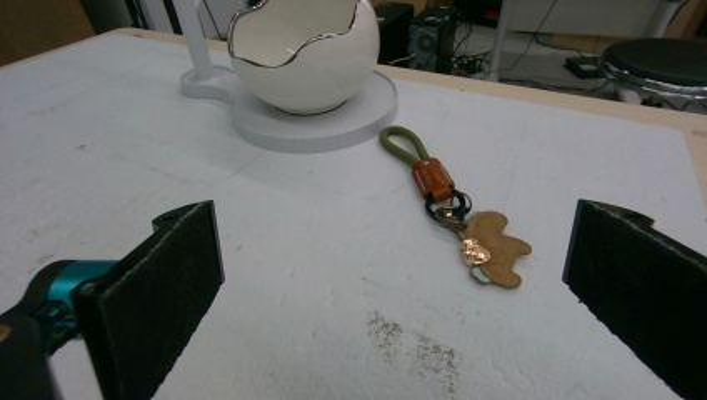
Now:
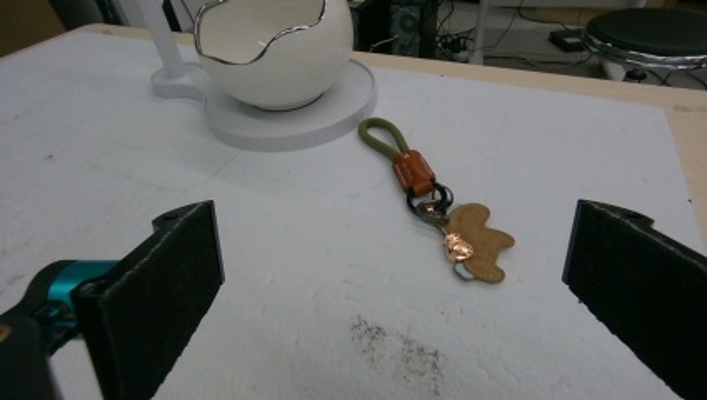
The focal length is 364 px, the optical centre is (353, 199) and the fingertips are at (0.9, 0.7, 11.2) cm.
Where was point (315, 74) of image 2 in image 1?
[341, 81]
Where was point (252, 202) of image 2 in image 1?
[274, 199]
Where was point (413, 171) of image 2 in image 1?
[433, 177]
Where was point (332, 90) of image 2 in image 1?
[355, 98]
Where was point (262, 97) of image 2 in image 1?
[289, 100]
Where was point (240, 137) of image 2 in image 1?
[265, 137]
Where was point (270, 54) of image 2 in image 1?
[300, 59]
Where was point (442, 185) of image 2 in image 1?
[461, 192]
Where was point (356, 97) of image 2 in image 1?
[377, 106]
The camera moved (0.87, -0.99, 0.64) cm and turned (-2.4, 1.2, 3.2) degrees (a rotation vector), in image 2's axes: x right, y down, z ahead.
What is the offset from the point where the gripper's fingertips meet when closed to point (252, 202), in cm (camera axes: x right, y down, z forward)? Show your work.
Match in image 1: (274, 199)
Lens distortion: small
Corrected for the turn = (274, 199) rotated by (2.4, -1.2, -3.2) degrees = (266, 188)
Disparity in x = 266 − 252 = 14 px
Pixels from centre = 266 − 353 = -87 px
Depth = (focal length × move right − pixels from centre × move ahead) / disparity = (364 × 0.87 − (-87) × 0.64) / 14 = (316.68 − (-55.68)) / 14 = 372.36 / 14 = 26.6 cm
Right of the camera = (x − centre x) × depth / focal length = (252 − 353) × 26.6 / 364 = -7.4 cm
Down from the camera = (y − centre y) × depth / focal length = (202 − 199) × 26.6 / 364 = 0.2 cm
Offset = (right, down, depth) − fingertips = (-7.4, 0.2, 26.6) − (0.9, 0.7, 11.2) = (-8.3, -0.5, 15.4) cm
Between the fingers? no
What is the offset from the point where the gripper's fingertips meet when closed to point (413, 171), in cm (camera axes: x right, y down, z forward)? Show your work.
Match in image 1: (433, 177)
Lens distortion: small
Corrected for the turn = (433, 177) rotated by (2.4, -1.2, -3.2) degrees = (424, 158)
Disparity in y = 158 − 171 = -13 px
Pixels from centre = 158 − 199 = -41 px
Depth = (focal length × move down − pixels from centre × move ahead) / disparity = (364 × (-0.99) − (-41) × 0.64) / (-13) = (-360.36 − (-26.24)) / (-13) = -334.12 / (-13) = 25.7 cm
Right of the camera = (x − centre x) × depth / focal length = (413 − 353) × 25.7 / 364 = 4.2 cm
Down from the camera = (y − centre y) × depth / focal length = (171 − 199) × 25.7 / 364 = -2.0 cm
Offset = (right, down, depth) − fingertips = (4.2, -2.0, 25.7) − (0.9, 0.7, 11.2) = (3.3, -2.7, 14.5) cm
Between the fingers? no
